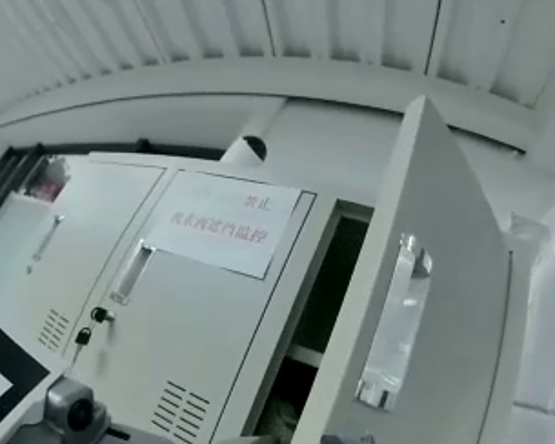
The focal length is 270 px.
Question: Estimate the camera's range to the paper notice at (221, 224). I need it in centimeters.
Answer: approx. 39.9 centimeters

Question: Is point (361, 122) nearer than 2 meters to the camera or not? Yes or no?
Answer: yes

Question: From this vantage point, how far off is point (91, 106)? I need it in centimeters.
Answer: approx. 192.2 centimeters

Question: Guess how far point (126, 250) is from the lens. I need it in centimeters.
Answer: approx. 41.4 centimeters

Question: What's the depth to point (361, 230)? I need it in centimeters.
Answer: approx. 39.6 centimeters

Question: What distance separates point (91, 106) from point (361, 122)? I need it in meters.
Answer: approx. 1.932 meters

